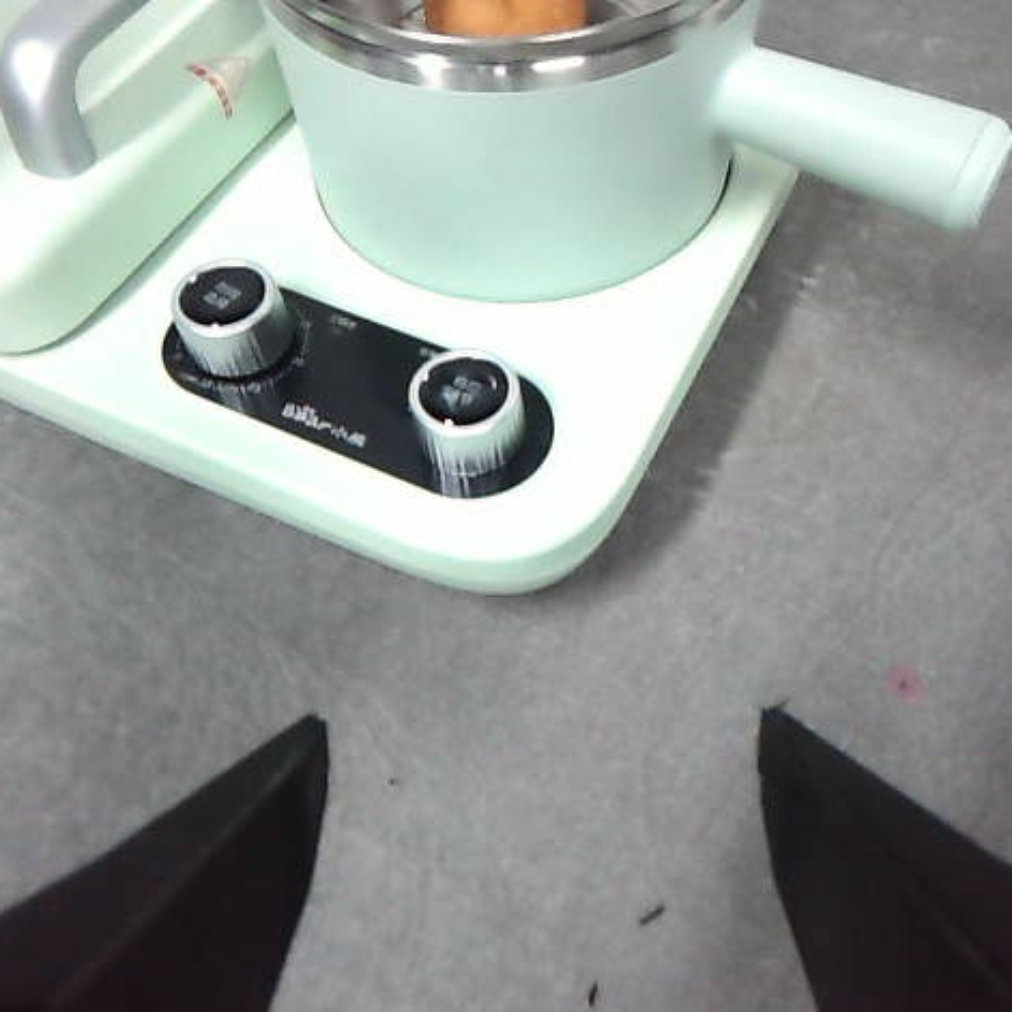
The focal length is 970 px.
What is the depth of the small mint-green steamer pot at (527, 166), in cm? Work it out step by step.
Physical size: about 20.9 cm
Edge pixels: (308, 150), (1008, 150)
Apparent size = 1008 - 308 = 700 px
Depth = focal length * physical size / apparent size = 970 * 20.9 / 700 = 29.0 cm
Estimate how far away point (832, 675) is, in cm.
31.0
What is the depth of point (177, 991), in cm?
8.4
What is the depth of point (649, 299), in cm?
32.4
